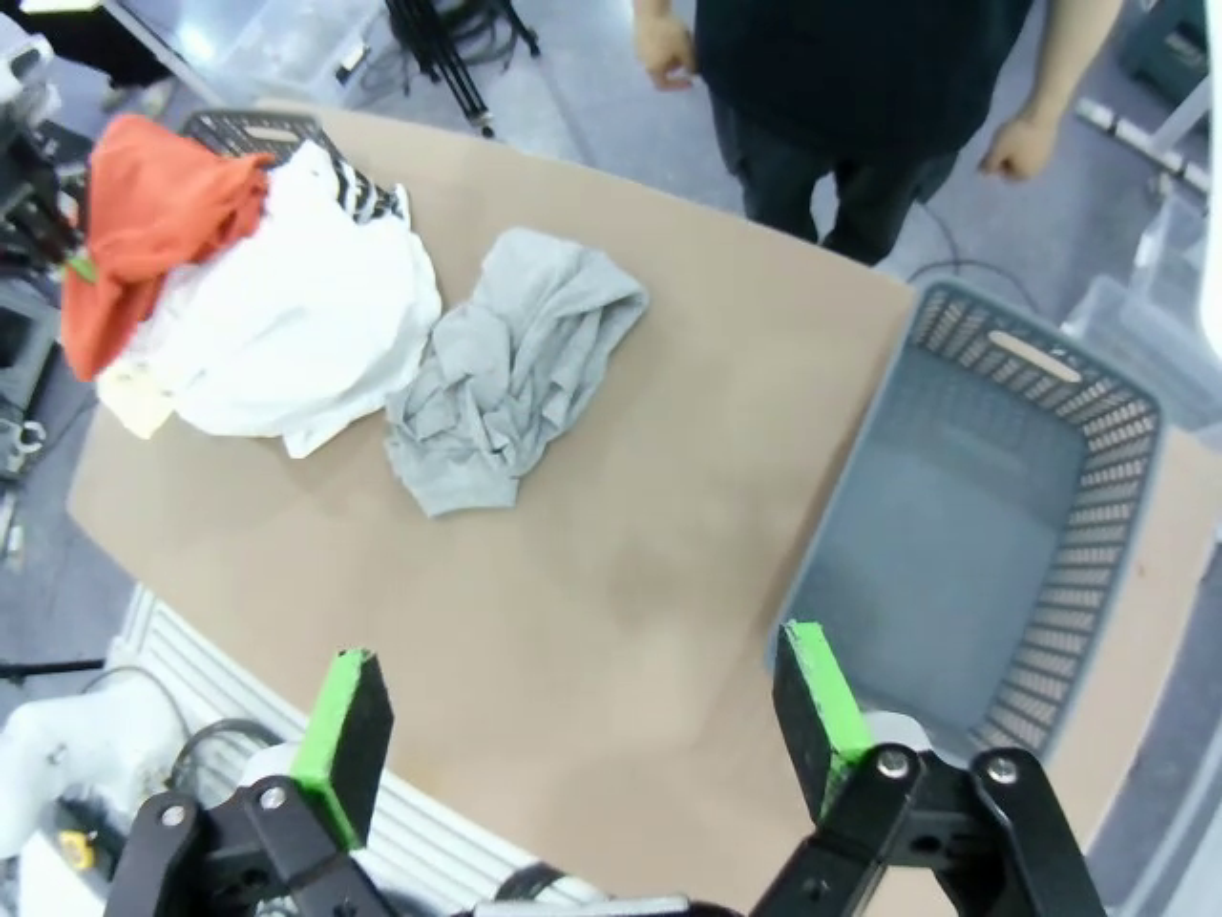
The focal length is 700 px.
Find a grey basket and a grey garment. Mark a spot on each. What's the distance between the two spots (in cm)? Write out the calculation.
Grey basket: at (961, 574), depth ≈ 52.4 cm
Grey garment: at (516, 358), depth ≈ 55.9 cm
Gap in the image plane ≈ 40.8 cm
Depth gap = 55.9 − 52.4 = 3.5 cm
Straight-line distance = √(gap in the image plane² + depth gap²) = √(40.8² + 3.5²) = 40.9 cm
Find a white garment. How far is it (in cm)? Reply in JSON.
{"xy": [287, 339], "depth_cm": 51.8}
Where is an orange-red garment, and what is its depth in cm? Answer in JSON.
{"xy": [172, 201], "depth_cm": 48.6}
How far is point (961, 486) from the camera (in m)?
0.53
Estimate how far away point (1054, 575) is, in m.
0.49
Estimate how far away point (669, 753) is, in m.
0.55
